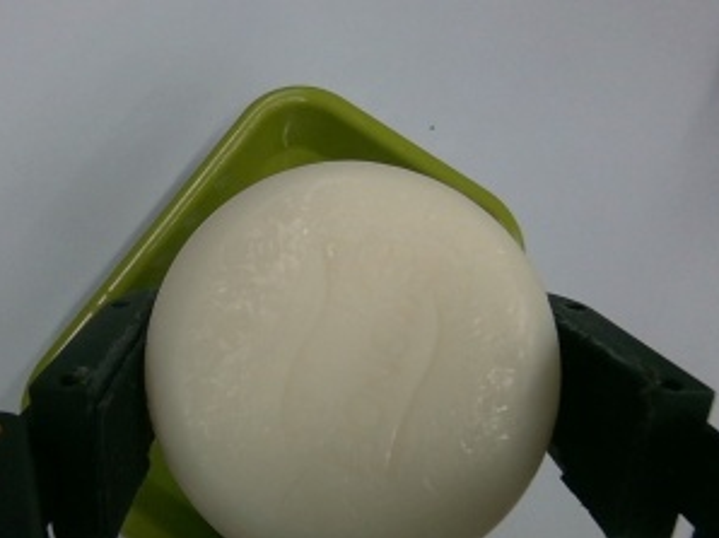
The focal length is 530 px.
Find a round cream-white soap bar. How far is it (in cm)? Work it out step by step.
Position in the image: (353, 363)
Edge pixels: (148, 369), (558, 369)
Apparent size = 558 - 148 = 410 px
Physical size ~ 6.0 cm
Depth = focal length * physical size / apparent size = 530 * 6.0 / 410 = 7.8 cm
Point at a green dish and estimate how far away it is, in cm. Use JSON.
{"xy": [300, 126], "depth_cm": 16.8}
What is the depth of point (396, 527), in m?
0.072
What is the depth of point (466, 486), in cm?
7.2
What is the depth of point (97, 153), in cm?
19.0
